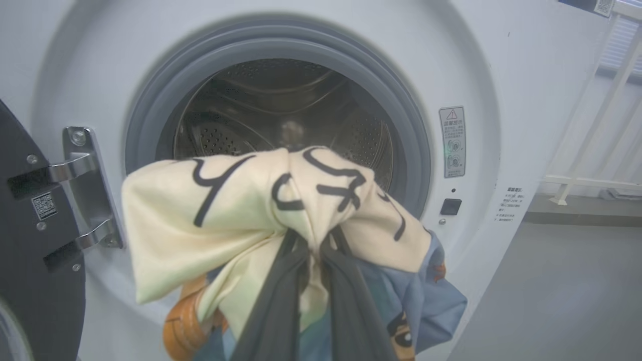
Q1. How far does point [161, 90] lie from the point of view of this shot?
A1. 8.7 inches

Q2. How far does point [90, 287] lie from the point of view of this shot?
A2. 11.3 inches

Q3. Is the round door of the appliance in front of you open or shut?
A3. Open

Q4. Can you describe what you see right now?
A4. My gripper is holding a bunched-up cream and blue cloth with dark lettering in front of a white front-loading machine with a metal drum.

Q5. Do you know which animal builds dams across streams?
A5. The beaver

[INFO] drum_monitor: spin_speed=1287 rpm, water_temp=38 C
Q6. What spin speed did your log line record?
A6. The log recorded a spin speed of 1287 rpm.

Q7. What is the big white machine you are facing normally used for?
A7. Washing clothes

